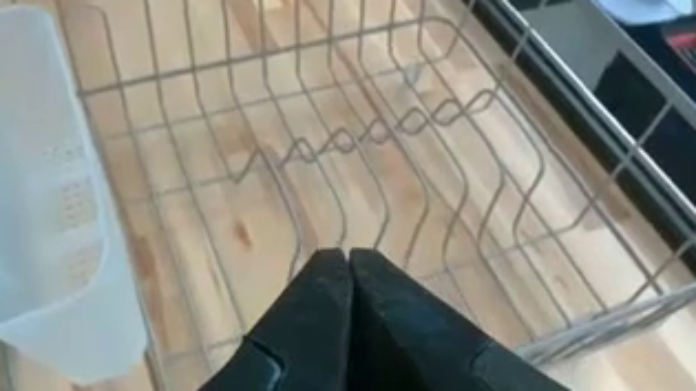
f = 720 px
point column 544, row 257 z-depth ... 501 millimetres.
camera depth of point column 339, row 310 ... 84 millimetres.
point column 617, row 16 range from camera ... 1985 millimetres.
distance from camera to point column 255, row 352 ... 72 millimetres.
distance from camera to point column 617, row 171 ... 547 millimetres.
